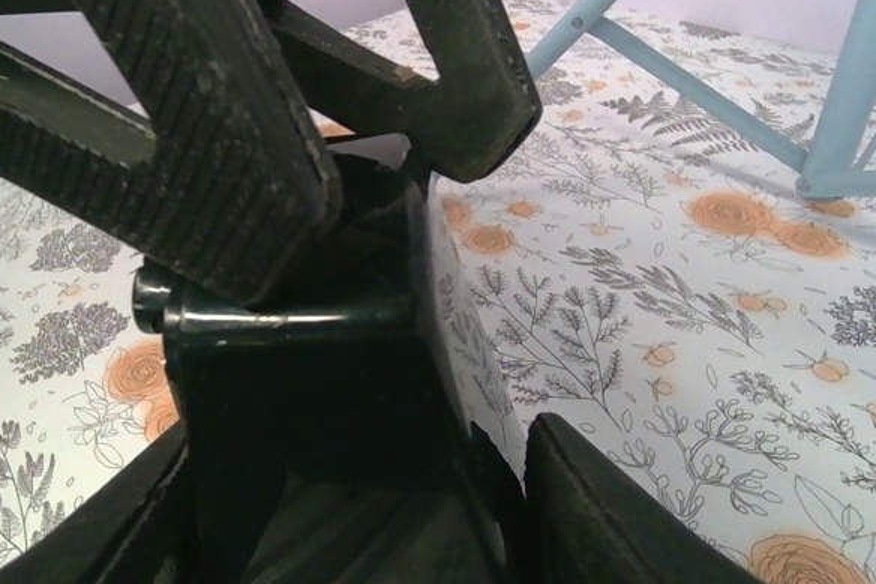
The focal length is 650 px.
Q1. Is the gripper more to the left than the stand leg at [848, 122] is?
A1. Yes

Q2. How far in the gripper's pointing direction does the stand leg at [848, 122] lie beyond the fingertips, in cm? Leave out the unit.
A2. 21.7

